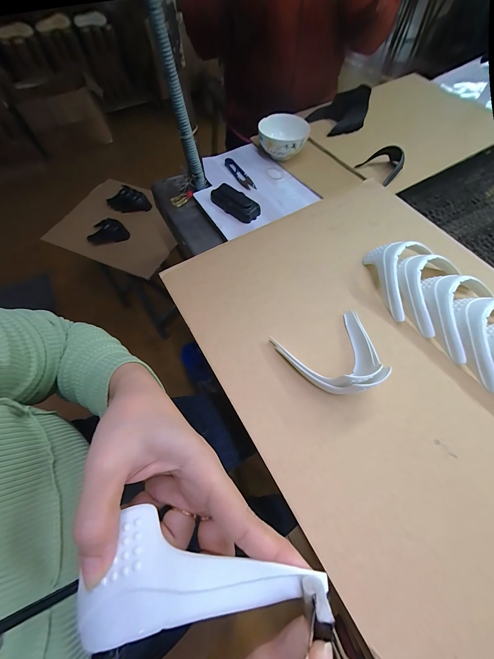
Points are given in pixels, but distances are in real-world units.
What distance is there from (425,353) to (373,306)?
0.08 metres

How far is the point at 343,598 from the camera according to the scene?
18.5 centimetres

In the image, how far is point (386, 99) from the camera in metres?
0.67

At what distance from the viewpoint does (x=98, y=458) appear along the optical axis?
0.421 feet

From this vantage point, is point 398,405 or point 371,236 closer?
point 398,405

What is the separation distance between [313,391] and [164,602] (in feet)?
0.62

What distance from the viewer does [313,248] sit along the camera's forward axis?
1.124 feet

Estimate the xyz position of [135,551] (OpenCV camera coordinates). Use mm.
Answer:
(-58, 115, 126)

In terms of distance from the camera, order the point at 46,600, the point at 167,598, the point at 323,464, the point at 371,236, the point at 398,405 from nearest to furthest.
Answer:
1. the point at 167,598
2. the point at 46,600
3. the point at 323,464
4. the point at 398,405
5. the point at 371,236

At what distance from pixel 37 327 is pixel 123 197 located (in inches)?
35.35

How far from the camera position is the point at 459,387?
0.851ft

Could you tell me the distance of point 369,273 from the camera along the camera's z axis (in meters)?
0.33

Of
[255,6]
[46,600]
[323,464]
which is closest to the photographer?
[46,600]

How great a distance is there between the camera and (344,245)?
0.35 meters

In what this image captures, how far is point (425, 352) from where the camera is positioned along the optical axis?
0.914ft

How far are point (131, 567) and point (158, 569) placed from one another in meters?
0.01

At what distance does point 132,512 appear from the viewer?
139mm

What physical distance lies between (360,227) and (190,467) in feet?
1.26

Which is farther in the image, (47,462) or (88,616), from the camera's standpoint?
(47,462)

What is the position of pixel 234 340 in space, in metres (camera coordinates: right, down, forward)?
(-0.014, 0.013, 0.287)

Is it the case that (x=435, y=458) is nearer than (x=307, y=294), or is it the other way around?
(x=435, y=458)

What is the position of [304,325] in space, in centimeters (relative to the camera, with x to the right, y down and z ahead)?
(7.0, -0.4, 29.5)

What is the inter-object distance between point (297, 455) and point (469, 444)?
0.17 metres
